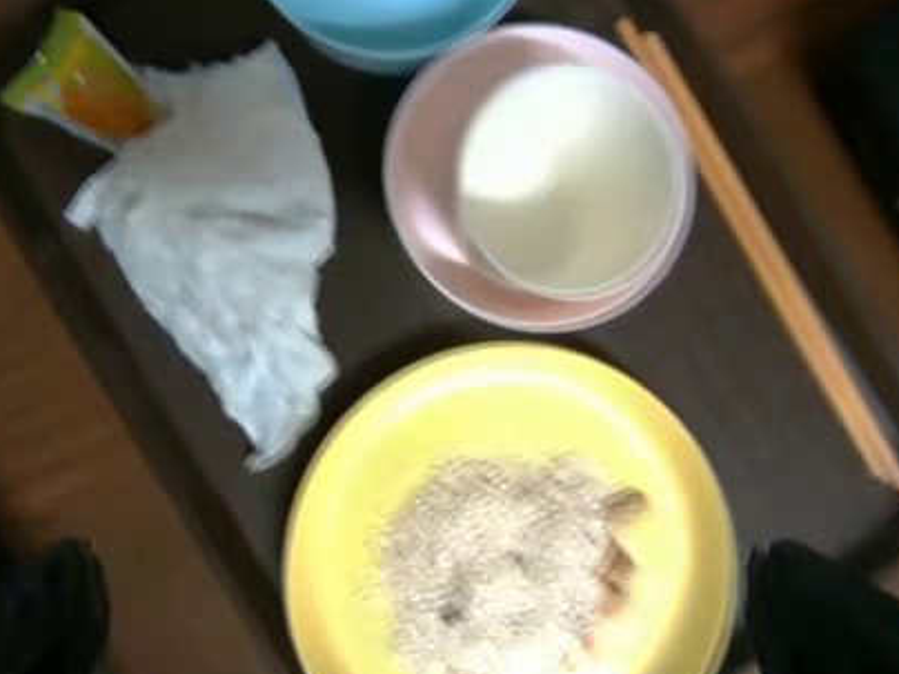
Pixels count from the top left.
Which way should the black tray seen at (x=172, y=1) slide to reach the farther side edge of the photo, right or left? Right.
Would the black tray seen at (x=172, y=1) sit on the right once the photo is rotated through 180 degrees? Yes.
